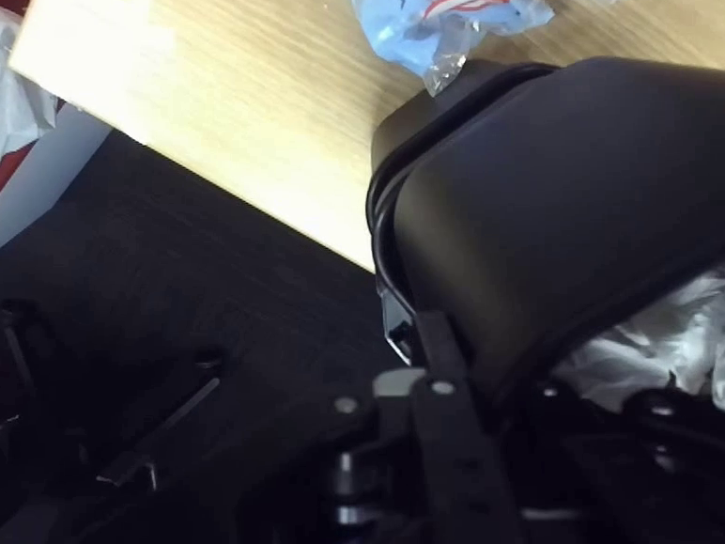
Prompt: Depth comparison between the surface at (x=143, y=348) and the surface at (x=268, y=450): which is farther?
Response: the surface at (x=143, y=348)

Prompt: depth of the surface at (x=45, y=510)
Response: ~100.9 centimetres

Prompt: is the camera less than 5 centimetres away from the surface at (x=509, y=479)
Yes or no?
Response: no

